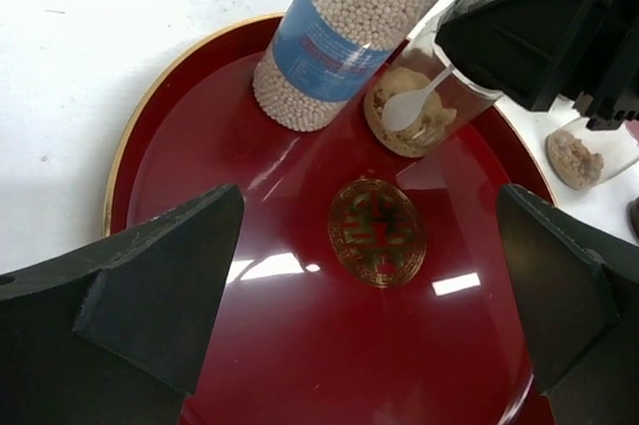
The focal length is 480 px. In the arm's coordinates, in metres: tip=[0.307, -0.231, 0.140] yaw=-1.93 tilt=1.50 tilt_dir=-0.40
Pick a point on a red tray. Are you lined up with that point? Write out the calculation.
Red tray: at (319, 348)
Where the gripper would land if lowered vertically: (242, 297)
Gap right in the image ≈ 0.043 m
Gap up in the image ≈ -0.019 m
Image right, in the arm's axes = (cos(yaw), sin(yaw)) = (cos(-1.93), sin(-1.93)) = (-0.352, -0.936)
Image up, in the arm's axes = (-sin(yaw), cos(yaw)) = (0.936, -0.352)
Move = gap right * image right + gap up * image up = 0.043 * (-0.352, -0.936) + (-0.019) * (0.936, -0.352) = (-0.033, -0.034) m
Goal = tip + move = (0.307, -0.231) + (-0.033, -0.034) = (0.274, -0.265) m
Length of the move = sqrt((-0.033)^2 + (-0.034)^2) = 0.047 m
Lined up (within 0.02 m)? 0.047 >= 0.02, so no
